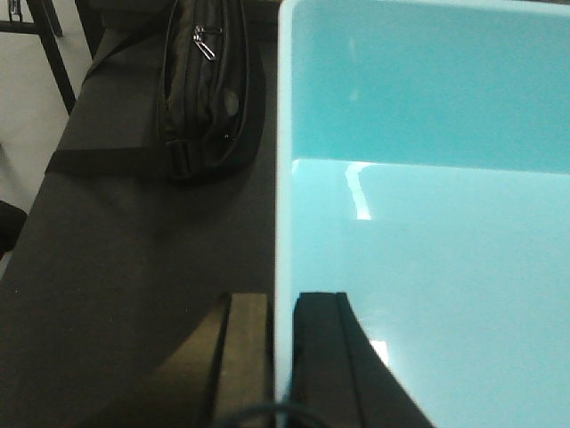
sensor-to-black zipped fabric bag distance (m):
0.555
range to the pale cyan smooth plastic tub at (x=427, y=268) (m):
0.210
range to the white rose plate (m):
Not in view.
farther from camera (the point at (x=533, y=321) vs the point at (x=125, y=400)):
point at (x=533, y=321)
